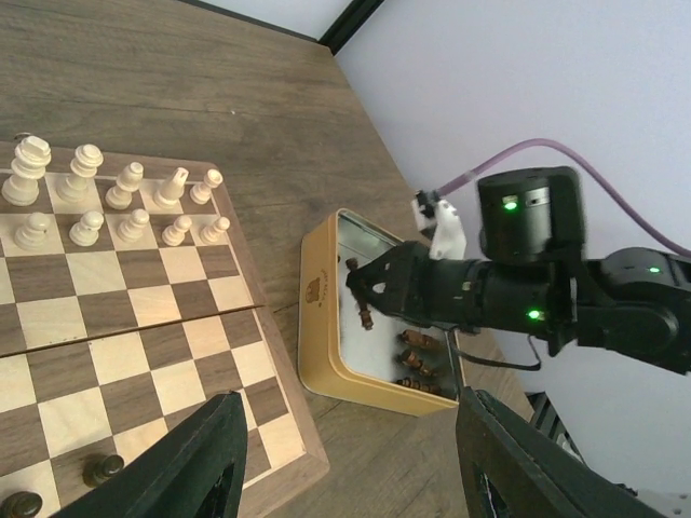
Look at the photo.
Which one is farther, camera-wise: the surface at x=650, y=341 or the tin @ x=324, y=335?
the tin @ x=324, y=335

depth of the surface at x=95, y=23
407 mm

Which is the far one, the surface at x=357, y=73 or the surface at x=668, y=425?
the surface at x=357, y=73

If I'm looking through this camera, how far away is the surface at x=200, y=150?
426 mm

Judging from the image, how far is the tin @ x=324, y=335 from the surface at x=95, y=23?
374 mm

Depth-wise, the surface at x=363, y=149 or the surface at x=199, y=488: which comes first?
the surface at x=199, y=488

If you measured straight from the surface at x=199, y=488 to the surface at x=357, y=73 with a ruler, what would you get?
821 mm

The surface at x=650, y=341 and the surface at x=668, y=425: distance?
485 mm

